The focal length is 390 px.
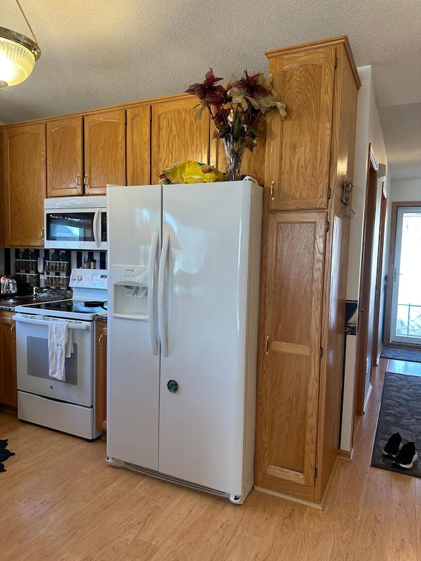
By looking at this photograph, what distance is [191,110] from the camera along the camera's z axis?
2633 mm

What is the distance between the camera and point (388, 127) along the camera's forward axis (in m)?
3.54

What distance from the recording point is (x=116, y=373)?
241 centimetres

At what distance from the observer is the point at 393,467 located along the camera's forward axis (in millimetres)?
2580

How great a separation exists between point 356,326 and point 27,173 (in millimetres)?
2950

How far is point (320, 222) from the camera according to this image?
203 centimetres

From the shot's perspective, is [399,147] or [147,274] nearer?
[147,274]

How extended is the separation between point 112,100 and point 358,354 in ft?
9.37

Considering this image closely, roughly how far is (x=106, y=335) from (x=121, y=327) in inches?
15.4

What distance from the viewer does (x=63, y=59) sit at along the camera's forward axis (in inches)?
96.7

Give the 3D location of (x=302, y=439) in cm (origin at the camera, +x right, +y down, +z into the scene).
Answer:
(50, 88, 215)

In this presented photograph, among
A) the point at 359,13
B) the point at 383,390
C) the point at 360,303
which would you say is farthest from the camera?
the point at 383,390

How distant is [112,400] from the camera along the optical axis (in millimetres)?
2438

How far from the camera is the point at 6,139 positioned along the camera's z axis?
11.5 ft

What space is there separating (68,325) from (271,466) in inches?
63.1

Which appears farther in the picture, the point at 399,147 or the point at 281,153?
the point at 399,147

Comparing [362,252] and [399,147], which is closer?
[362,252]

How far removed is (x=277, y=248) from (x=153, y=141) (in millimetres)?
1294

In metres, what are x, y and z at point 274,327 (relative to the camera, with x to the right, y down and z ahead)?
(0.36, 0.26, 2.18)

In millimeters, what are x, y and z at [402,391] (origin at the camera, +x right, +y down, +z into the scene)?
(1960, 1136, 4004)

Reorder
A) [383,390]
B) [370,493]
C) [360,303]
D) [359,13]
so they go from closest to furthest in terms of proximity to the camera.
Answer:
[359,13] → [370,493] → [360,303] → [383,390]

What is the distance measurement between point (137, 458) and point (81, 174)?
214 centimetres

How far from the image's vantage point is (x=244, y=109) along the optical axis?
2.05 m
